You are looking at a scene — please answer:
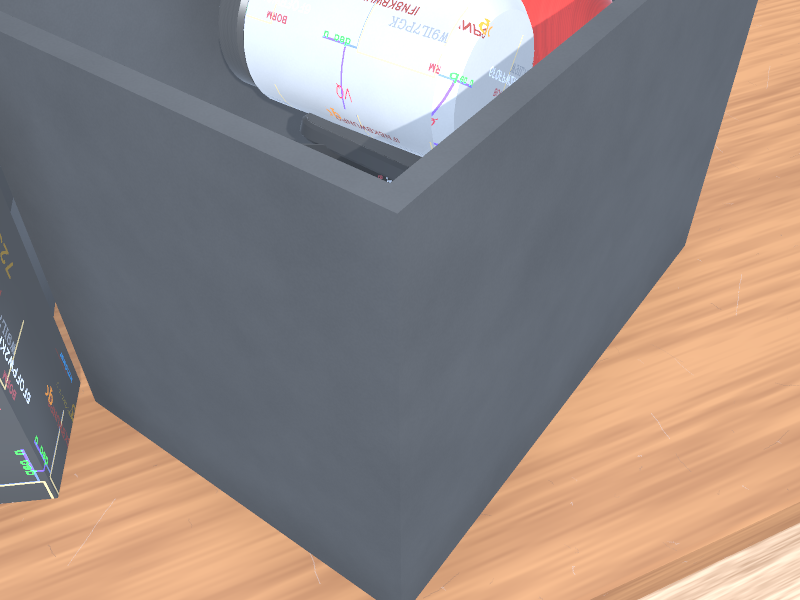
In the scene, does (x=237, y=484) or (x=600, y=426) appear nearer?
(x=237, y=484)

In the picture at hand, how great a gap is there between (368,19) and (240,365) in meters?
0.139

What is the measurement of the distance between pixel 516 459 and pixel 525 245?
0.497 ft

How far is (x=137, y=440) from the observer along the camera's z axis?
43.4 cm

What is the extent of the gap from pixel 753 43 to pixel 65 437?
2.032 feet

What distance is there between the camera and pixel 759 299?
1.653ft

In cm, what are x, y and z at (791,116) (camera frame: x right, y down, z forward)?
(29.3, -13.7, 64.3)

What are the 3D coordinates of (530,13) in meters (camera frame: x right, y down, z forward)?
(0.059, -0.129, 0.386)

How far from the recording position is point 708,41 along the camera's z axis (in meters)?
0.383

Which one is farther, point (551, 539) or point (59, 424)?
point (59, 424)

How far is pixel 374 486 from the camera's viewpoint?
309mm

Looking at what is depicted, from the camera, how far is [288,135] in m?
0.477

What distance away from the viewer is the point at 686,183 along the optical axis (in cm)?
46.7

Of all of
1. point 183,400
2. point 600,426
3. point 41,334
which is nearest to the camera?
point 183,400

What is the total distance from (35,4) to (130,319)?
0.126 metres

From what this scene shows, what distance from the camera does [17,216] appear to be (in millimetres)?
454

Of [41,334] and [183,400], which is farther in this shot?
[41,334]

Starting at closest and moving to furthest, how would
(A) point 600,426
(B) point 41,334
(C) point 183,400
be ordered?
(C) point 183,400 → (B) point 41,334 → (A) point 600,426

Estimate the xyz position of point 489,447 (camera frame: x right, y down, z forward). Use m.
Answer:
(0.038, 0.063, 0.368)

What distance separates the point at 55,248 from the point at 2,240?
25 millimetres

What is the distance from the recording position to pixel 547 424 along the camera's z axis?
1.435ft

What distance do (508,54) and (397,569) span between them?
0.207 meters

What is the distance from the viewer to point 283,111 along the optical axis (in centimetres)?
46.5
